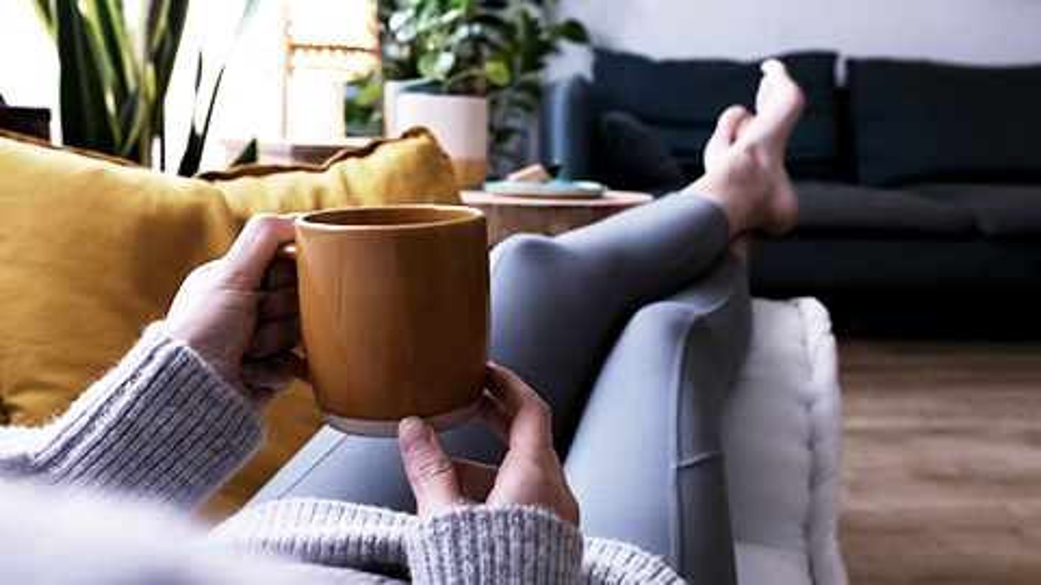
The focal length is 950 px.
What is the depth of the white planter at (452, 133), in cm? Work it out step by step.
Edge pixels: (461, 95), (461, 189)
True size ≈ 17.7 cm
Size in pixels = 189 − 95 = 94 px
Depth = focal length × true size / size in pixels = 950 × 17.7 / 94 = 178.9 cm
